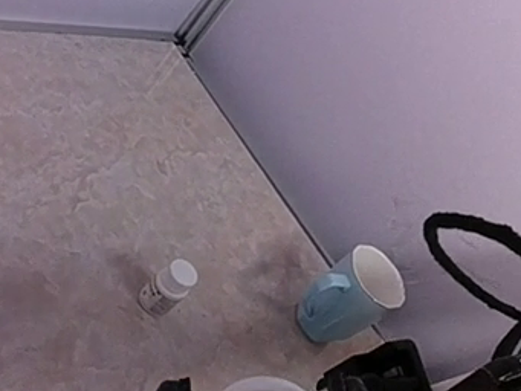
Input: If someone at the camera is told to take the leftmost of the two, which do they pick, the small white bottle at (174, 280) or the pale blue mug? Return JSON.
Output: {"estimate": "the small white bottle"}
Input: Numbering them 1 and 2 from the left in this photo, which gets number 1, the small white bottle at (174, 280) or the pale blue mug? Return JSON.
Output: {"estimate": "the small white bottle"}
